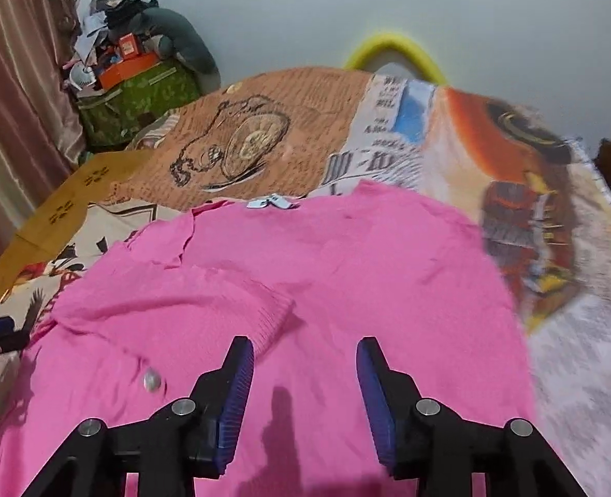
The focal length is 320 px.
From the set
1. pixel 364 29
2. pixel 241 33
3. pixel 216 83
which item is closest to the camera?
pixel 364 29

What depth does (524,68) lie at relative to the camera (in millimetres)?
853

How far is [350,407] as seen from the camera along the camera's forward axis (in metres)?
0.139

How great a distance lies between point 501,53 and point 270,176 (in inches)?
43.53

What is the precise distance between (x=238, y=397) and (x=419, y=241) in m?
0.171

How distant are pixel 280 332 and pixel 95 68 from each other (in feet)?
6.080

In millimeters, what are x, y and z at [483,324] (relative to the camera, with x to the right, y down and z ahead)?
(107, 44, 167)

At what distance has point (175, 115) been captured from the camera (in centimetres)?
93.5

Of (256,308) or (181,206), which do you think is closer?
(256,308)

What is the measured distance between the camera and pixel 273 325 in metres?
0.178

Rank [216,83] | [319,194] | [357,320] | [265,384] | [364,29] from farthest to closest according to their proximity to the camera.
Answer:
1. [216,83]
2. [364,29]
3. [319,194]
4. [357,320]
5. [265,384]

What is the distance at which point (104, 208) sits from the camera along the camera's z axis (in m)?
0.468

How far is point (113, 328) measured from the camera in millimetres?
209

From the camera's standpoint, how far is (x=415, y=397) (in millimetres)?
79

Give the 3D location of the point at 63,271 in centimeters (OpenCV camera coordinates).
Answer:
(-33.1, 2.5, 34.7)

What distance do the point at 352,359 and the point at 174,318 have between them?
4.66 inches

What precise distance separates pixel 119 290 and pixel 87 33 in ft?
6.069

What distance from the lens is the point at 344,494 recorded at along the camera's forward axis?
0.368ft

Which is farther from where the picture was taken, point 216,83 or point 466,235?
point 216,83

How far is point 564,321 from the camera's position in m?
0.151

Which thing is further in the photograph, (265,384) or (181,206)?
(181,206)

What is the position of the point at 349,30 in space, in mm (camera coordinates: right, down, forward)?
(176, -879, 1067)

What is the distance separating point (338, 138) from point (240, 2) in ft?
3.973
